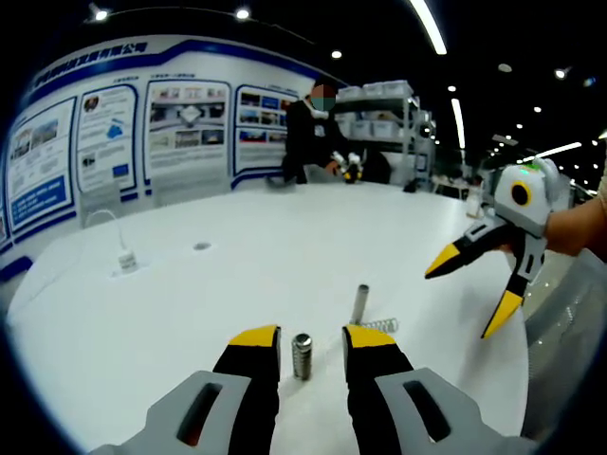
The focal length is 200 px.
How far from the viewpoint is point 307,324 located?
0.701ft

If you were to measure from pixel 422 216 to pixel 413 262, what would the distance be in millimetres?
418

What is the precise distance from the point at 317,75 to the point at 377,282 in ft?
10.655

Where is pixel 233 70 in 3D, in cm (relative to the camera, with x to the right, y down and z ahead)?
(-81.9, -181.0, 160.4)

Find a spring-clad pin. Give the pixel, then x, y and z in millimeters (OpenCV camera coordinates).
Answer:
[302,355], at (-4, 92, 130)

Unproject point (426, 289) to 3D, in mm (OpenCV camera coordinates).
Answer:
(187, 90, 266)

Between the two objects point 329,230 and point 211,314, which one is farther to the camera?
point 329,230

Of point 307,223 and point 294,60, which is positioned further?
point 294,60

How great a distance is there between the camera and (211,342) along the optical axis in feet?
0.572

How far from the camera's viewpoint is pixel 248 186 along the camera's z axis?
7.439ft

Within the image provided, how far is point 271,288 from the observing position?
27.6 cm

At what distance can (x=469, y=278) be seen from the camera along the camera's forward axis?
11.10 inches

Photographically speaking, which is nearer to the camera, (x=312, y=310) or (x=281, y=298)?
(x=312, y=310)

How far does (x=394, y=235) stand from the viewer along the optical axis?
0.481m

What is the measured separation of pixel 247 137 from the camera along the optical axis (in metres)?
2.038

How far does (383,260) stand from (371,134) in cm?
240.6

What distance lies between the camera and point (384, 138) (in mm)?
2041

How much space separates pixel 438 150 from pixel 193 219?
5983 mm
